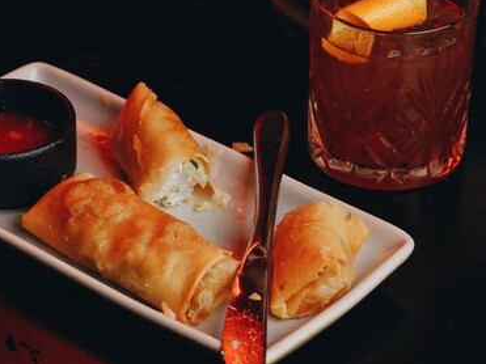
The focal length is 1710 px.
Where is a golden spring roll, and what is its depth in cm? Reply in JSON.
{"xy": [134, 244], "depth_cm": 76.9}
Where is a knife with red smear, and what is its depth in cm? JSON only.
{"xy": [256, 263], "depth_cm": 76.0}
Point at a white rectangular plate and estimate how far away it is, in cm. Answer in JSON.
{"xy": [207, 224], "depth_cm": 82.6}
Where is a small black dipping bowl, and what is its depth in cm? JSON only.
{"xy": [7, 165], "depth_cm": 81.0}
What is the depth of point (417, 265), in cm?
78.5
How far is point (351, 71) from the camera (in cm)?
82.3
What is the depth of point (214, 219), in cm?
83.0
